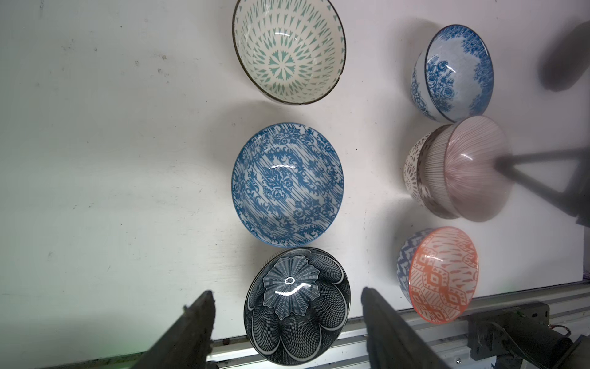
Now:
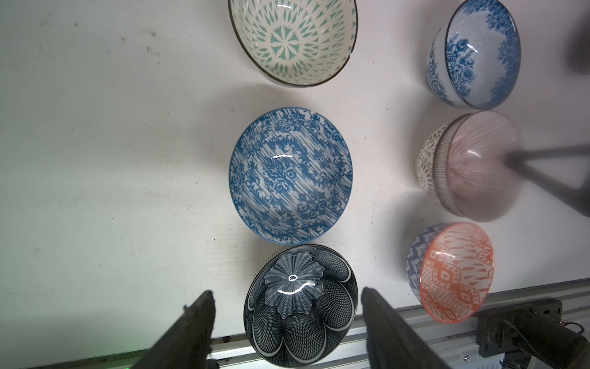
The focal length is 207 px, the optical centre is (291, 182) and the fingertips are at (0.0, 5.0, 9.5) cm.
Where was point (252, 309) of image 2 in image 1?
[252, 309]
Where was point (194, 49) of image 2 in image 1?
[200, 70]
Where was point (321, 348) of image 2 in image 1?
[317, 347]
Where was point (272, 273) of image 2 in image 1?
[270, 275]
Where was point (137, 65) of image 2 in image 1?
[149, 85]
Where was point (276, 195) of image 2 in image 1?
[274, 202]
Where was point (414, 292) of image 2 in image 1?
[405, 294]
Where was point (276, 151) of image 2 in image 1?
[274, 162]
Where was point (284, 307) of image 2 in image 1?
[281, 309]
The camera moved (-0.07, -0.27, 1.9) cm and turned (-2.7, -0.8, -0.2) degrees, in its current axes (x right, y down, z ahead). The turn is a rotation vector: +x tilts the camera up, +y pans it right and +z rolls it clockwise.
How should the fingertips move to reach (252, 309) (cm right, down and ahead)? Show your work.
Match in image 1: (252, 309)
Lens distortion: small
Without the rotation = (252, 309) rotated by (2.7, 0.8, 0.2) degrees = (256, 296)
Disparity in y = 296 − 309 = -13 px
Pixels from centre = 296 − 182 = 114 px
Depth = (focal length × move down − pixels from centre × move ahead) / disparity = (207 × (-0.27) − 114 × 1.9) / (-13) = (-55.89 − 216.6) / (-13) = -272.49 / (-13) = 21.0 cm
Right of the camera ≈ -3.9 cm
Down from the camera ≈ 12.1 cm
From the fingertips = (right, down, depth) − fingertips = (-3.9, 12.1, 21.0) − (0.0, 5.0, 9.5) = (-3.9, 7.1, 11.5) cm
Is that point where the fingertips would close? no
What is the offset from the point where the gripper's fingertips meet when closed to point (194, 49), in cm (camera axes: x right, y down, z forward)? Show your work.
Match in image 1: (200, 70)
Lens distortion: small
Without the rotation = (200, 70) rotated by (2.7, 0.8, 0.2) degrees = (201, 57)
Disparity in y = 57 − 49 = 8 px, too small to triangulate
Depth by eye ≈ 21.3 cm
Right of the camera ≈ -10.0 cm
Down from the camera ≈ -12.8 cm
From the fingertips = (right, down, depth) − fingertips = (-10.0, -12.8, 21.3) − (0.0, 5.0, 9.5) = (-10.0, -17.8, 11.8) cm
Is that point where the fingertips would close? no
